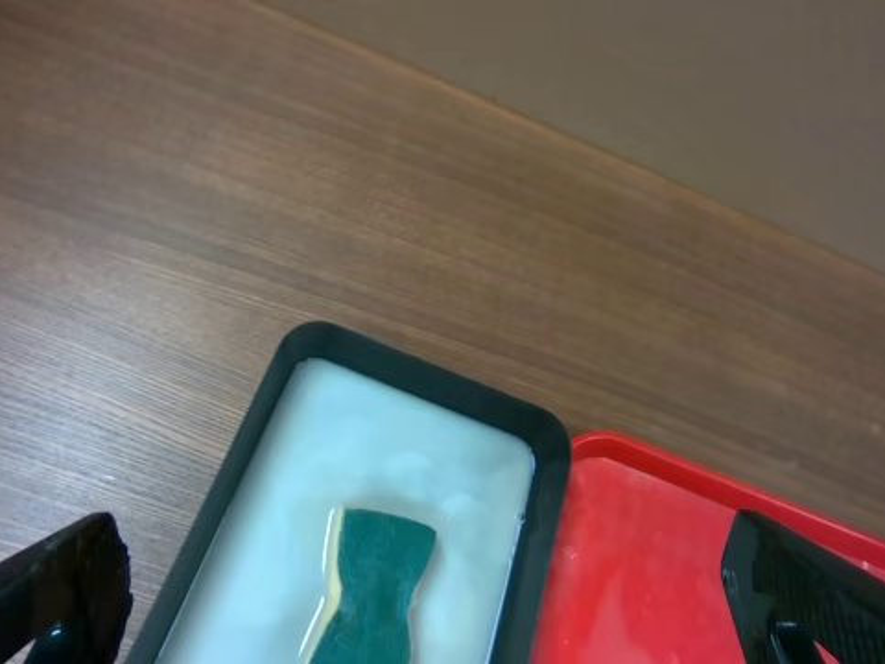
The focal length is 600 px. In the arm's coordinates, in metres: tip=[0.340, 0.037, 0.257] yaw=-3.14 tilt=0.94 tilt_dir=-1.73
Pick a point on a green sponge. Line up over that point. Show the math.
Green sponge: pixel (378, 543)
Going straight down, the gripper lands at: (315, 608)
Offset right in the image ≈ 0.029 m
Offset up in the image ≈ 0.033 m
Image right, in the arm's axes = (cos(yaw), sin(yaw)) = (cos(-3.14), sin(-3.14)) = (-1.000, -0.002)
Image up, in the arm's axes = (-sin(yaw), cos(yaw)) = (0.002, -1.000)
Move = offset right × image right + offset up × image up = 0.029 × (-1.000, -0.002) + 0.033 × (0.002, -1.000) = (-0.029, -0.033) m
Target = tip + move = (0.340, 0.037) + (-0.029, -0.033) = (0.311, 0.004) m
Distance to move = √((-0.029)² + (-0.033)²) = 0.044 m
Lined up already (within 0.02 m)? 0.044 ≥ 0.02, so no
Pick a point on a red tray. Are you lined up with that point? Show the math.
Red tray: pixel (637, 609)
Going straight down, the gripper lands at: (315, 608)
Offset right in the image ≈ 0.197 m
Offset up in the image ≈ 0.003 m
Image right, in the arm's axes = (cos(yaw), sin(yaw)) = (cos(-3.14), sin(-3.14)) = (-1.000, -0.002)
Image up, in the arm's axes = (-sin(yaw), cos(yaw)) = (0.002, -1.000)
Move = offset right × image right + offset up × image up = 0.197 × (-1.000, -0.002) + 0.003 × (0.002, -1.000) = (-0.197, -0.003) m
Target = tip + move = (0.340, 0.037) + (-0.197, -0.003) = (0.143, 0.034) m
Distance to move = √((-0.197)² + (-0.003)²) = 0.197 m
Lined up (within 0.02 m)? 0.197 ≥ 0.02, so no
